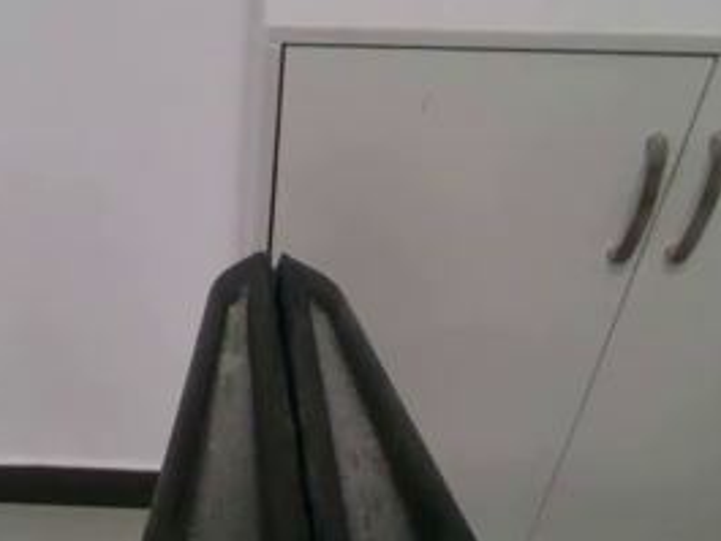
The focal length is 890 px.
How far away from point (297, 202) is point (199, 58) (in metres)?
0.286

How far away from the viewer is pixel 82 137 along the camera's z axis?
0.787 meters

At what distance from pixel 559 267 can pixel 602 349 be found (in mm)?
85

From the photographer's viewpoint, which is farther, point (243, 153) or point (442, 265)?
point (243, 153)

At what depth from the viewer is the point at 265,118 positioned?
19.24 inches

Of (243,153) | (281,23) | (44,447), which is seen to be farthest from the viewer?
(44,447)

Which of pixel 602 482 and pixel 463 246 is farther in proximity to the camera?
pixel 602 482

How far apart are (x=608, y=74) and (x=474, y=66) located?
0.239ft

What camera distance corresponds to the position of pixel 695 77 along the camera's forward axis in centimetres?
52.4

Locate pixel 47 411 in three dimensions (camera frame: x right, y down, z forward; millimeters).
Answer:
(-361, 162, 988)

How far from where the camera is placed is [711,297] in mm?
620

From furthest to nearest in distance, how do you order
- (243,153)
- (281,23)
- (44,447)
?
(44,447), (243,153), (281,23)

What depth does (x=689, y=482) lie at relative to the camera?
73.4 cm

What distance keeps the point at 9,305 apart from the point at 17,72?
26.4cm

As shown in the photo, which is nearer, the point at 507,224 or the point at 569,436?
the point at 507,224

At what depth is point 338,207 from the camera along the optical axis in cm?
53.5

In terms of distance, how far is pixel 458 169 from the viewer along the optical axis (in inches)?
21.04

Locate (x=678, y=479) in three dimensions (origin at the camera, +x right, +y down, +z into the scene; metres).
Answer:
(0.239, 0.162, 0.731)

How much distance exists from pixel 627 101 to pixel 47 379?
2.253 ft

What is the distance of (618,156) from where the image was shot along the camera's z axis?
0.548 meters

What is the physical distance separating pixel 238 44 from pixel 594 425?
0.409 metres

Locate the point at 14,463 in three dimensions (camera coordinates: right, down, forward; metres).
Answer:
(-0.420, 0.235, 1.033)

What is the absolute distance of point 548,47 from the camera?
499mm
